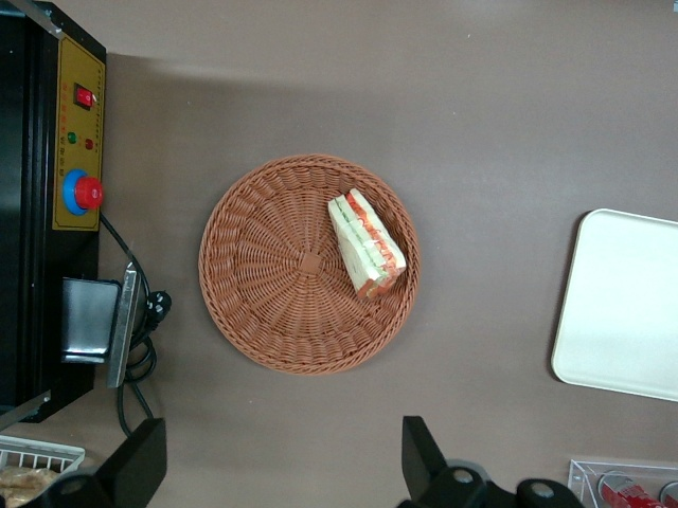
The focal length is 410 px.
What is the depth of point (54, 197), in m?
0.466
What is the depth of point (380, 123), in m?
0.587
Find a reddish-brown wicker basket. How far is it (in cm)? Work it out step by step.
Position in the image: (279, 293)
Edges: (199, 264), (418, 264)
Size in the image = 418 - 199 = 219 px
Real size ≈ 28.8 cm
Distance = focal length · real size / size in the image = 410 · 28.8 / 219 = 53.9 cm
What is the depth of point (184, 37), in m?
0.572
